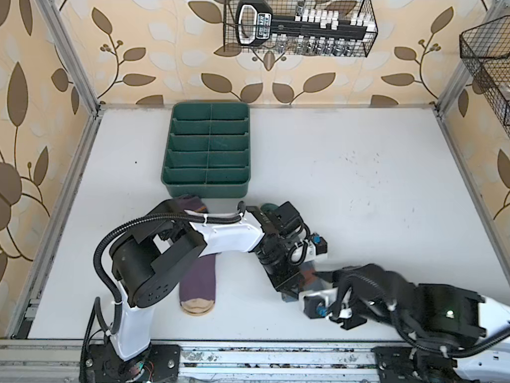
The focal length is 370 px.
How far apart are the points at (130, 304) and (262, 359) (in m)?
0.40
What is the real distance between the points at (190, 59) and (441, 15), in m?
0.72
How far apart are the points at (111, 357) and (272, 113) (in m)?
0.82
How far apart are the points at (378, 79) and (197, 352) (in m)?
0.93
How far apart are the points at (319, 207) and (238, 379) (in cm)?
47.9
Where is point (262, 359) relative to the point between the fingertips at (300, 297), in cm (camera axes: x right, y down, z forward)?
-8.9, 10.1, -6.6
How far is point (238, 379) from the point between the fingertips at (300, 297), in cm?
20.9
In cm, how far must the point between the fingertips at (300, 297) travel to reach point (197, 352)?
25.2
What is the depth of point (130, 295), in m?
0.50
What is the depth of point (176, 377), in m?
0.74
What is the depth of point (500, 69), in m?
0.89
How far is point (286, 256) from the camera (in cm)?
78.5
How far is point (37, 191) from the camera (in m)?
0.96
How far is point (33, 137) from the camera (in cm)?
94.9
